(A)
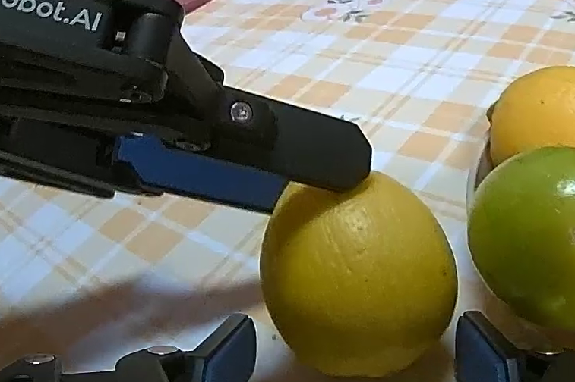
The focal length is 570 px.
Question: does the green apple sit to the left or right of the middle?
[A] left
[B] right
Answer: B

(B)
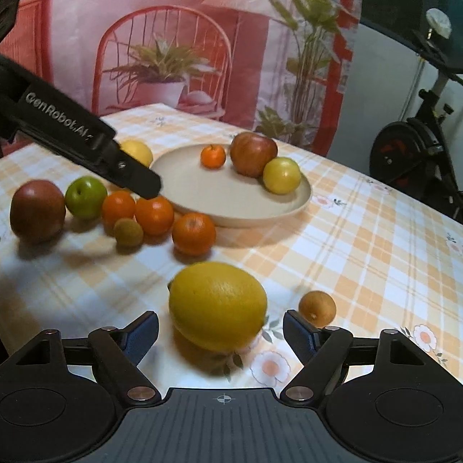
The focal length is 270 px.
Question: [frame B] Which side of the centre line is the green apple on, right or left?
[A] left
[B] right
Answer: A

